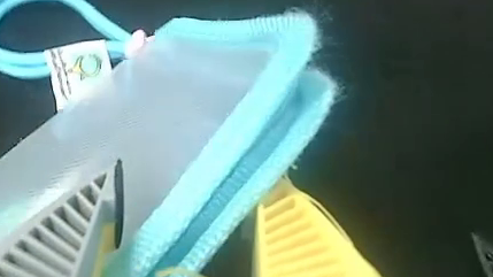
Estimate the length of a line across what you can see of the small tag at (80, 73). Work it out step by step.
Real span ≈ 3.2 cm
Edge pixels: (50, 80), (110, 67)
Span in pixels = √((110 - 50)² + (80 - 67)²) = 61 px
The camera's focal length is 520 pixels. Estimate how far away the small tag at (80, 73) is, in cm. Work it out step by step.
Depth = focal length × real span / span in pixels = 520 × 3.2 / 61 = 27.3 cm
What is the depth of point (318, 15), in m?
0.294
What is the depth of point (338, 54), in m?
0.283
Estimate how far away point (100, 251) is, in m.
0.106
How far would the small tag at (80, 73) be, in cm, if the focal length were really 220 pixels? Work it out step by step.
Depth = focal length × real span / span in pixels = 220 × 3.2 / 61 = 11.5 cm
